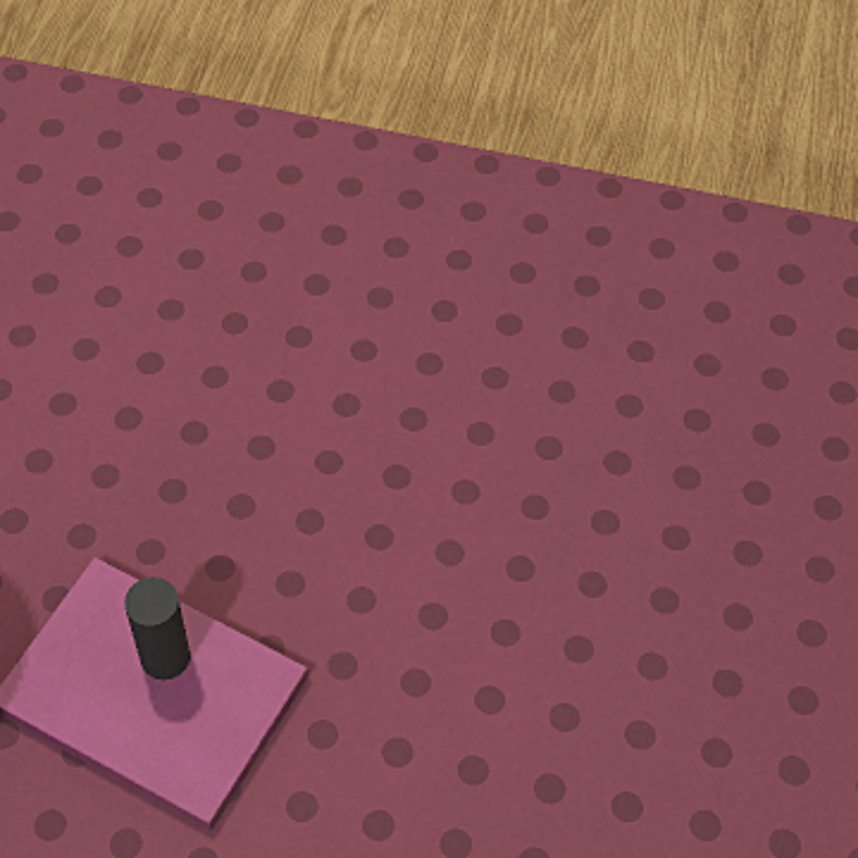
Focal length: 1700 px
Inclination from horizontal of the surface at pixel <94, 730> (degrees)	0
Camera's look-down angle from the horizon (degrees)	58
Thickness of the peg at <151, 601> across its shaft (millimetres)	19
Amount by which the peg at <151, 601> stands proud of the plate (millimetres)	48
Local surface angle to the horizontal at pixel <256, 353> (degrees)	0
